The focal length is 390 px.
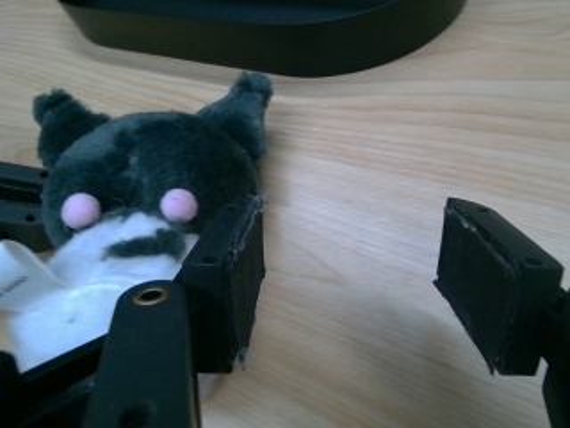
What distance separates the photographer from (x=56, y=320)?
0.302 ft

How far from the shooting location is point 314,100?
19.0cm

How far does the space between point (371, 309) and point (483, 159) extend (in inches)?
2.93

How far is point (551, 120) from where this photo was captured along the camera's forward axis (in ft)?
0.48

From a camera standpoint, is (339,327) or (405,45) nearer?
(339,327)

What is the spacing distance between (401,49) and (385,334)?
13.9 centimetres

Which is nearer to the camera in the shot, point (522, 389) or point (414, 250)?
point (522, 389)

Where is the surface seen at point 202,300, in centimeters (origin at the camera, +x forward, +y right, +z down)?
(7.3, -1.5, 1.6)

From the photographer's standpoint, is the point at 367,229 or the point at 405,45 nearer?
the point at 367,229

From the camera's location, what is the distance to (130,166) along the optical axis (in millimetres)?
125

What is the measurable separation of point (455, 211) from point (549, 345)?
1.37 inches

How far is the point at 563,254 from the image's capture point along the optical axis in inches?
4.61

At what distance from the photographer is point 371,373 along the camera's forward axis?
0.377 feet

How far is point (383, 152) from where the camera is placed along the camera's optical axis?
16.1cm

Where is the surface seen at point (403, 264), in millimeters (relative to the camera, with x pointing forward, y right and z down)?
(131, 41, 18)

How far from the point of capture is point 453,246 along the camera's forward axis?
90 millimetres

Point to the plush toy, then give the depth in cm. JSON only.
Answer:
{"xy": [139, 177], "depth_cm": 12.5}

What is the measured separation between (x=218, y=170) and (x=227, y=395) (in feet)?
0.23
